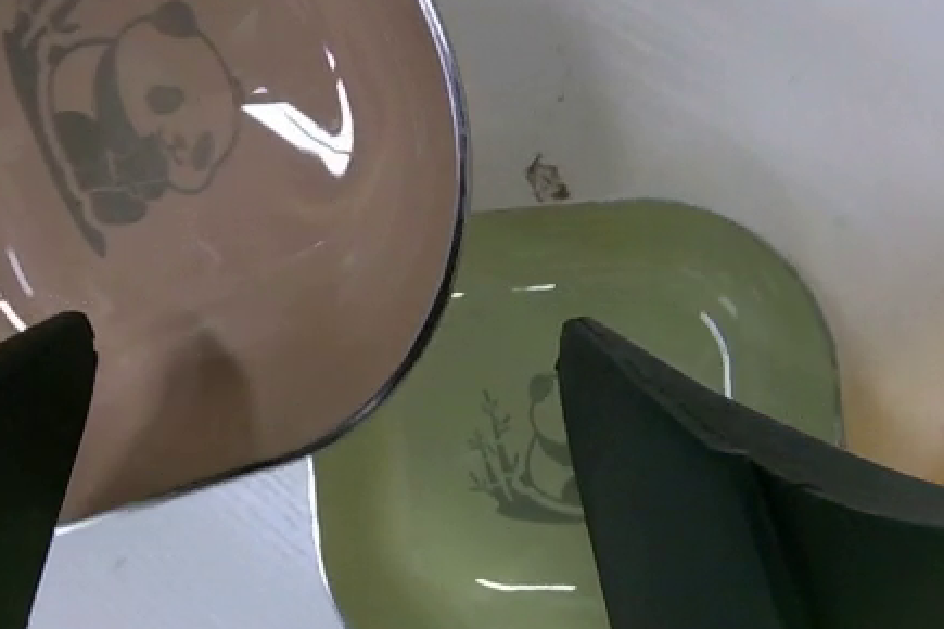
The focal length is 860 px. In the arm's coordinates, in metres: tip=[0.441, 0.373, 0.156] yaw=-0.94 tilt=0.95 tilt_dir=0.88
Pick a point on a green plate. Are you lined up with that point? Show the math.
Green plate: at (521, 547)
Going straight down, the gripper lands at: (322, 335)
Error right in the picture ≈ 0.015 m
Error up in the picture ≈ -0.076 m
Picture right, in the arm's axes = (cos(yaw), sin(yaw)) = (cos(-0.94), sin(-0.94)) = (0.590, -0.808)
Picture up, in the arm's axes = (-sin(yaw), cos(yaw)) = (0.808, 0.590)
Move = error right × picture right + error up × picture up = 0.015 × (0.590, -0.808) + (-0.076) × (0.808, 0.590) = (-0.053, -0.057) m
New position = tip + move = (0.441, 0.373) + (-0.053, -0.057) = (0.388, 0.316) m
Length of the move = √((-0.053)² + (-0.057)²) = 0.078 m
Lined up (within 0.02 m)? 0.078 ≥ 0.02, so no
